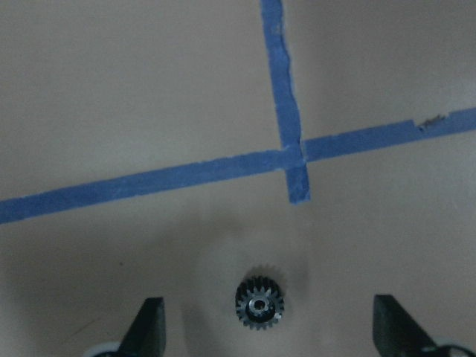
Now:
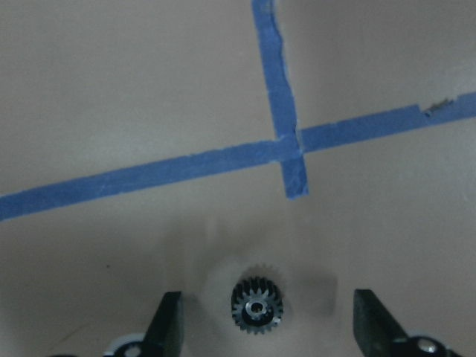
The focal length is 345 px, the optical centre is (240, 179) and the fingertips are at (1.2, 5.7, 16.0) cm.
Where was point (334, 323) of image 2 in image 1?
[333, 322]
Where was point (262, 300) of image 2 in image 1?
[265, 297]
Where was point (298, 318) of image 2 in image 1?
[298, 315]
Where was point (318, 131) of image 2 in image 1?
[320, 142]
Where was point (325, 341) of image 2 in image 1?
[324, 337]
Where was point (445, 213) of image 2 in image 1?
[437, 220]
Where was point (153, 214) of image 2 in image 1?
[165, 216]
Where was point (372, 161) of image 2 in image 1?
[369, 171]
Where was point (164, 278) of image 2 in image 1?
[173, 276]
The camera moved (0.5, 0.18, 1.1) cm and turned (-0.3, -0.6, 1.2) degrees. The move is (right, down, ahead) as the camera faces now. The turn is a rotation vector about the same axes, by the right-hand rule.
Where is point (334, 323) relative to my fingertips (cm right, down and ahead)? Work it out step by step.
Same point in image 1: (333, 322)
Lens distortion: small
With the camera's turn undone = (333, 322) rotated by (0.3, 0.6, -1.2) degrees = (340, 318)
Shift in x = 340 − 334 = 6 px, too small to triangulate
Depth ≈ 15.9 cm
Right of the camera = (x − centre x) × depth ÷ focal length = (334 − 240) × 15.9 ÷ 345 = 4.3 cm
Down from the camera = (y − centre y) × depth ÷ focal length = (323 − 179) × 15.9 ÷ 345 = 6.6 cm
From the fingertips = (right, down, depth) − fingertips = (4.3, 6.6, 15.9) − (1.2, 5.7, 16.0) = (3.1, 0.9, -0.1) cm
Between the fingers? maybe
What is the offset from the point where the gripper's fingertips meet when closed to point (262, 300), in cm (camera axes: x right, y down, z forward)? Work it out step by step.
Same point in image 1: (265, 297)
Lens distortion: small
With the camera's turn undone = (265, 297) rotated by (0.3, 0.6, -1.2) degrees = (271, 294)
Shift in x = 271 − 262 = 9 px, too small to triangulate
Depth ≈ 14.7 cm
Right of the camera = (x − centre x) × depth ÷ focal length = (262 − 240) × 14.7 ÷ 345 = 0.9 cm
Down from the camera = (y − centre y) × depth ÷ focal length = (300 − 179) × 14.7 ÷ 345 = 5.2 cm
From the fingertips = (right, down, depth) − fingertips = (0.9, 5.2, 14.7) − (1.2, 5.7, 16.0) = (-0.3, -0.5, -1.3) cm
Between the fingers? yes
